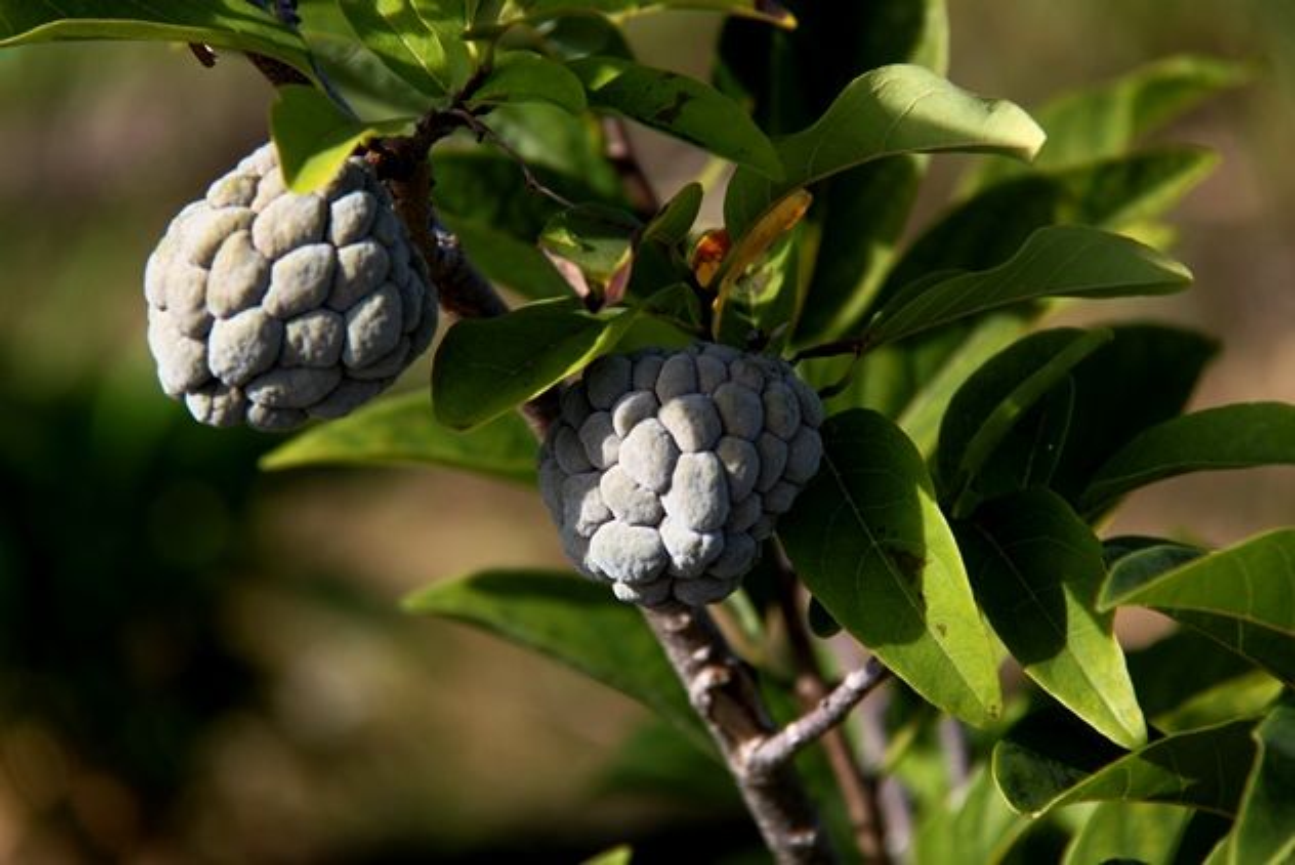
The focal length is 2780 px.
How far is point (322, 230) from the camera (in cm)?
62.6
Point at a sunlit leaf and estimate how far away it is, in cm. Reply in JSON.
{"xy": [1035, 279], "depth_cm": 66.5}
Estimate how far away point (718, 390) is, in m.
0.647
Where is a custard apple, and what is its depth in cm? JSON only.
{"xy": [285, 298], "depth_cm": 62.5}
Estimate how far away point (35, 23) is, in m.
0.628
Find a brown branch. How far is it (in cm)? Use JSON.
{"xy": [816, 718], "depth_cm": 71.4}
